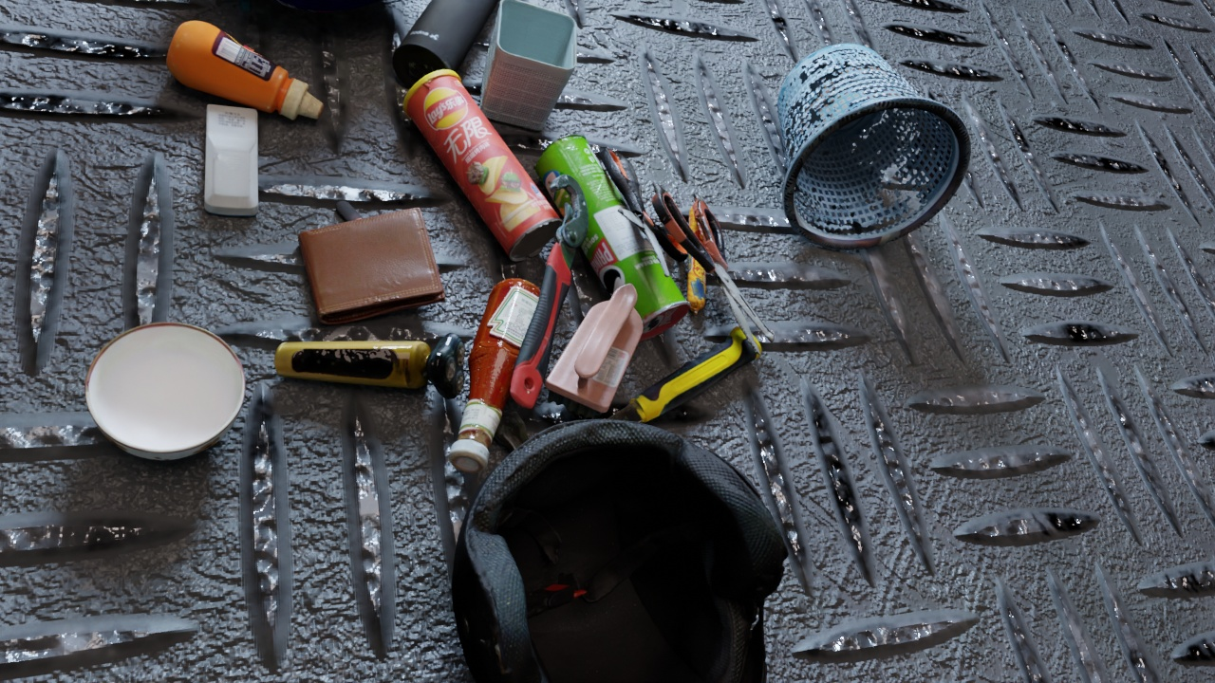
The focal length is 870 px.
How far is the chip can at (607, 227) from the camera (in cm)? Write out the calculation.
Edge pixels: (549, 146), (672, 326)
Physical size across the view ≈ 23.9 cm
Size in pixels = √((672 − 549)² + (326 − 146)²) = 218 px
Depth = focal length × physical size ÷ size in pixels = 870 × 23.9 ÷ 218 = 95.4 cm
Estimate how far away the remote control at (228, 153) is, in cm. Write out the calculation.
Edge pixels: (231, 106), (230, 216)
Physical size across the view ≈ 10.8 cm
Size in pixels = √((231 − 230)² + (216 − 106)²) = 110 px
Depth = focal length × physical size ÷ size in pixels = 870 × 10.8 ÷ 110 = 85.4 cm
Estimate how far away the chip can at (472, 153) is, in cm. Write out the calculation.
Edge pixels: (419, 78), (540, 249)
Physical size across the view ≈ 22.5 cm
Size in pixels = √((540 − 419)² + (249 − 78)²) = 209 px
Depth = focal length × physical size ÷ size in pixels = 870 × 22.5 ÷ 209 = 93.7 cm
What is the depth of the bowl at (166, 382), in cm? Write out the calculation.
Edge pixels: (85, 389), (245, 389)
Physical size across the view ≈ 13.0 cm
Size in pixels = 245 − 85 = 160 px
Depth = focal length × physical size ÷ size in pixels = 870 × 13.0 ÷ 160 = 70.7 cm
